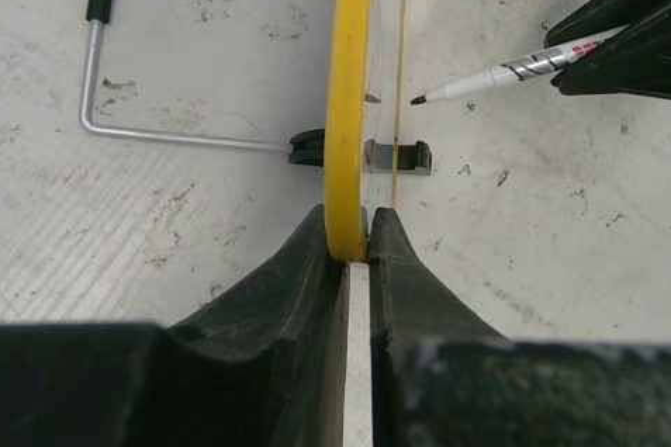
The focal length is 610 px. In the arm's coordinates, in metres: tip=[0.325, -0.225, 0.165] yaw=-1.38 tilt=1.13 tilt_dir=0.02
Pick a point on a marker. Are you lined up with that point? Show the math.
Marker: pixel (549, 59)
Going straight down, the gripper lands at: (258, 251)
Offset right in the picture ≈ 0.098 m
Offset up in the picture ≈ 0.075 m
Picture right, in the arm's axes = (cos(yaw), sin(yaw)) = (cos(-1.38), sin(-1.38)) = (0.190, -0.982)
Picture up, in the arm's axes = (-sin(yaw), cos(yaw)) = (0.982, 0.190)
Move = offset right · picture right + offset up · picture up = 0.098 · (0.190, -0.982) + 0.075 · (0.982, 0.190) = (0.092, -0.082) m
Goal = tip + move = (0.325, -0.225) + (0.092, -0.082) = (0.417, -0.307) m
Length of the move = √(0.092² + (-0.082)²) = 0.123 m
Lined up (within 0.02 m)? 0.123 ≥ 0.02, so no
